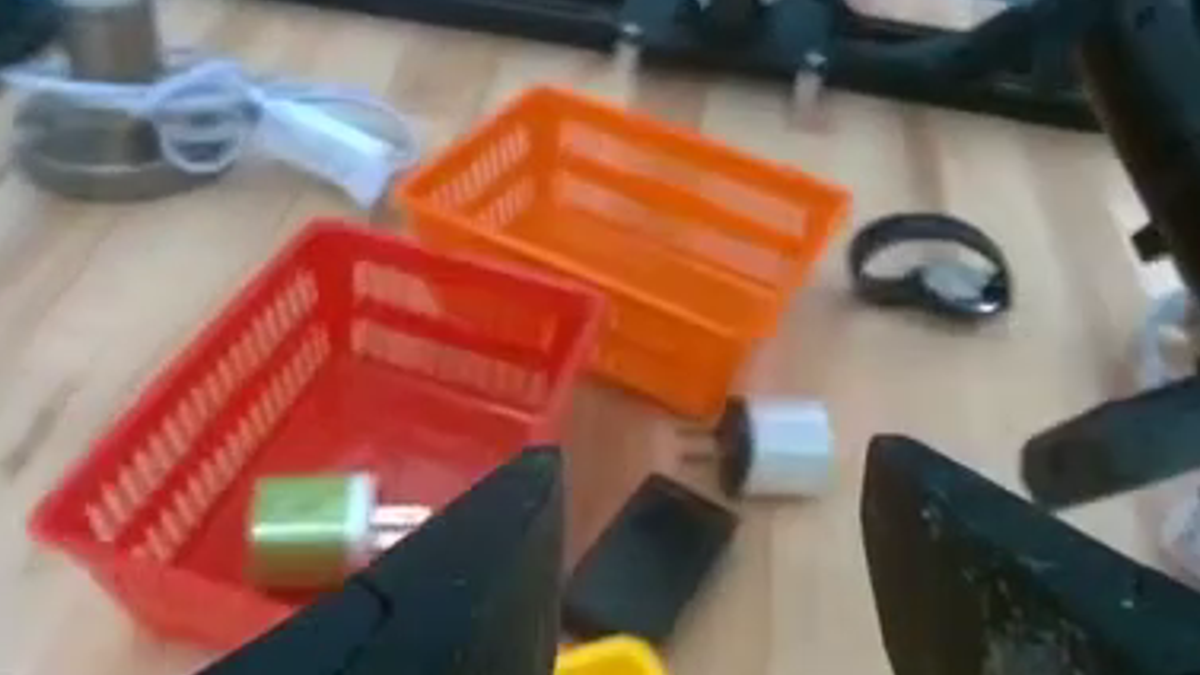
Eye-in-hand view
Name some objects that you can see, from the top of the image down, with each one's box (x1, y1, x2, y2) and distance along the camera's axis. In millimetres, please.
1. white cable: [0, 54, 420, 207]; 452 mm
2. orange plastic bin: [398, 86, 850, 417]; 462 mm
3. black wristwatch: [847, 213, 1015, 322]; 461 mm
4. red plastic bin: [32, 223, 602, 650]; 390 mm
5. white power adapter: [716, 398, 834, 500]; 351 mm

